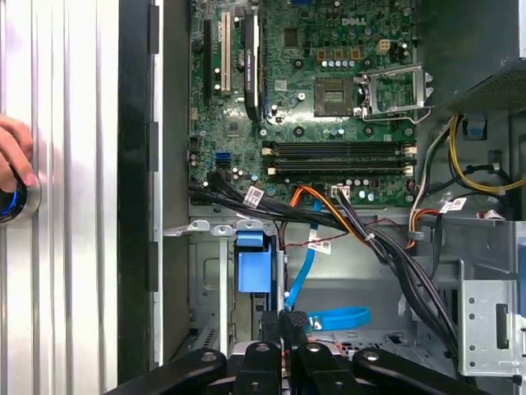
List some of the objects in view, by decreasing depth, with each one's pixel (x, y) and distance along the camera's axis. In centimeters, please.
- green motherboard: [275, 92], 36.0 cm
- black cable bundle: [417, 288], 25.6 cm

